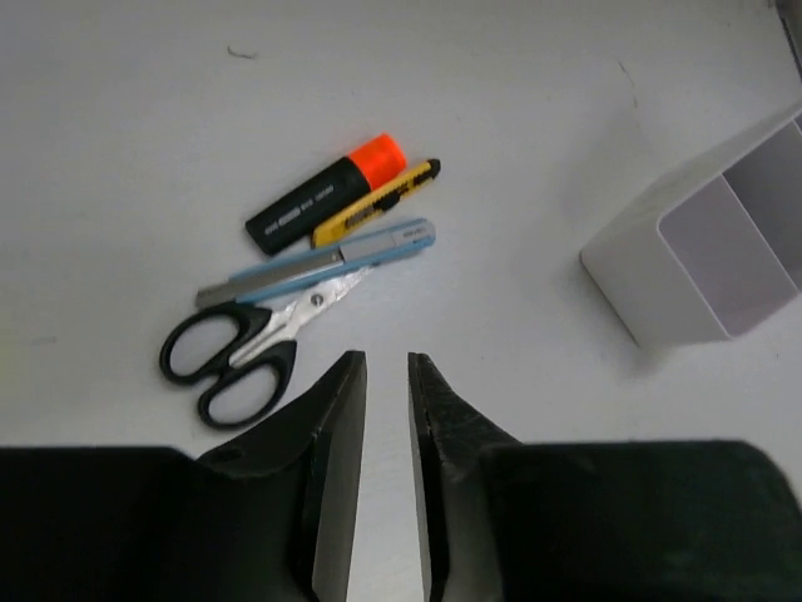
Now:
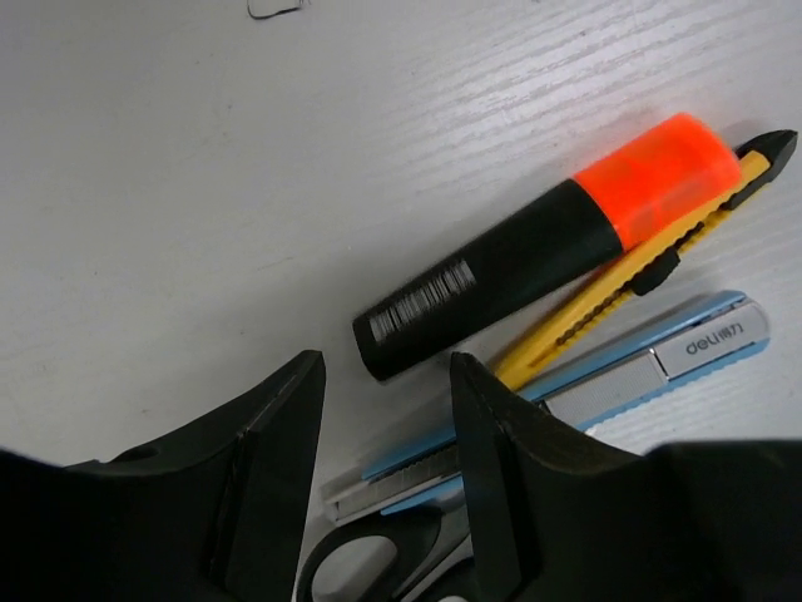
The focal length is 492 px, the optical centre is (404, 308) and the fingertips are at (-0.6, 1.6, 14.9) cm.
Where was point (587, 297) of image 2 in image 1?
[355, 205]
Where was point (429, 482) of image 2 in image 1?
[271, 284]
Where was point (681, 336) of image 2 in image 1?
[401, 230]
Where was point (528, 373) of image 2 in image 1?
[331, 235]
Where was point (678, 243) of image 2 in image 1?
[397, 192]
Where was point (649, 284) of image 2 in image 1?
[386, 206]
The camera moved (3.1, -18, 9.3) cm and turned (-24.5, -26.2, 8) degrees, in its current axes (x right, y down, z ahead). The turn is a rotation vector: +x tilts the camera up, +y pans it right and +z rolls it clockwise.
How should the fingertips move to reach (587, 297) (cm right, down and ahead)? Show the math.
Same point in image 1: (355, 205)
Lens distortion: small
Without the rotation = (355, 205) rotated by (24.5, 26.2, -8) degrees = (570, -80)
Shift in y = -80 - 297 = -377 px
Pixels from centre = -80 - 308 = -388 px
Depth = (focal length × move down - pixels from centre × move ahead) / shift = (492 × (-18) - (-388) × 9.3) / (-377) = (-8856 - (-3608.4)) / (-377) = -5247.6 / (-377) = 13.9 cm
Right of the camera = (x - centre x) × depth / focal length = (587 - 404) × 13.9 / 492 = 5.2 cm
Down from the camera = (y - centre y) × depth / focal length = (297 - 308) × 13.9 / 492 = -0.3 cm
Offset = (right, down, depth) - fingertips = (5.2, -0.3, 13.9) - (-0.6, 1.6, 14.9) = (5.8, -1.9, -1.0) cm
Between the fingers? no
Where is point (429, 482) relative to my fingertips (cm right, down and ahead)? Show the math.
Same point in image 1: (271, 284)
Lens distortion: small
Without the rotation = (271, 284) rotated by (24.5, 26.2, -8) degrees = (483, 59)
Shift in y = 59 - 482 = -423 px
Pixels from centre = 59 - 308 = -249 px
Depth = (focal length × move down - pixels from centre × move ahead) / shift = (492 × (-18) - (-249) × 9.3) / (-423) = (-8856 - (-2315.7)) / (-423) = -6540.3 / (-423) = 15.5 cm
Right of the camera = (x - centre x) × depth / focal length = (429 - 404) × 15.5 / 492 = 0.8 cm
Down from the camera = (y - centre y) × depth / focal length = (482 - 308) × 15.5 / 492 = 5.5 cm
Offset = (right, down, depth) - fingertips = (0.8, 5.5, 15.5) - (-0.6, 1.6, 14.9) = (1.4, 3.9, 0.6) cm
Between the fingers? no
